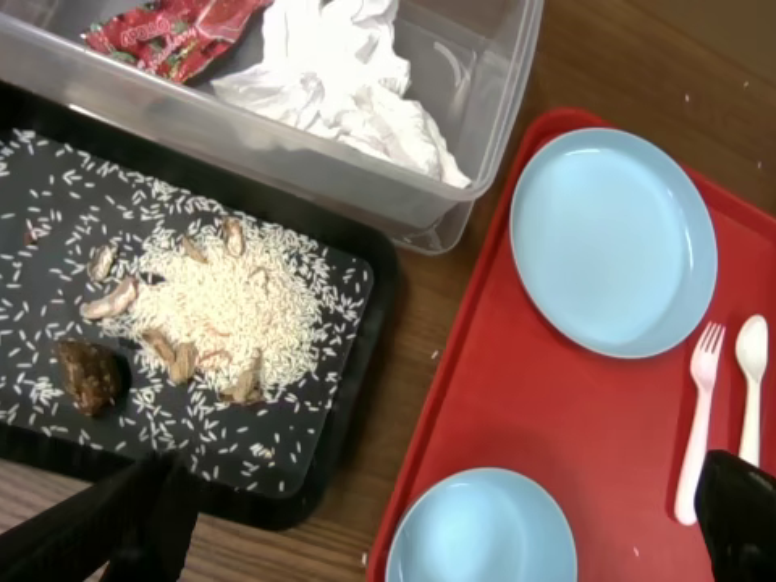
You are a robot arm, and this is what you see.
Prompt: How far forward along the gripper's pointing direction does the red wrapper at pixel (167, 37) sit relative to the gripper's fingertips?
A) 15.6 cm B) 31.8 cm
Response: B

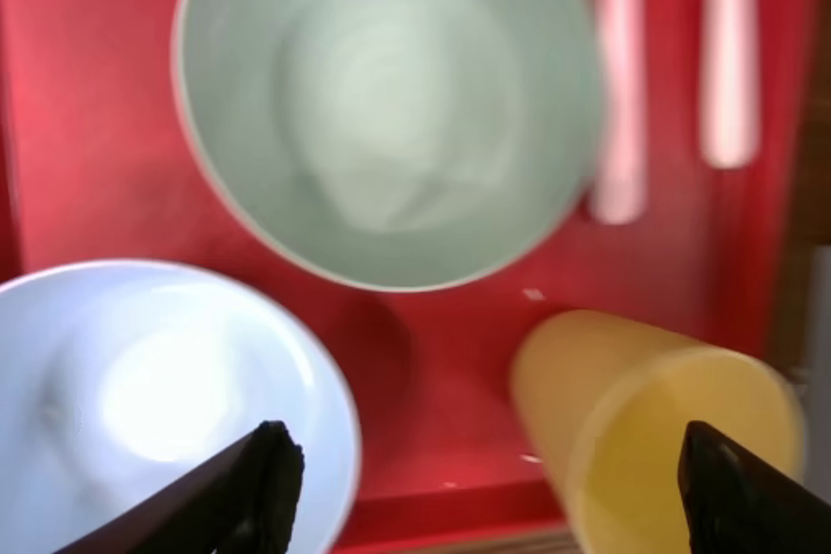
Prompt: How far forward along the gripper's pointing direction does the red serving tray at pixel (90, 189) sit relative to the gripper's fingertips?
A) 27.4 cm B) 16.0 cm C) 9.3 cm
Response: C

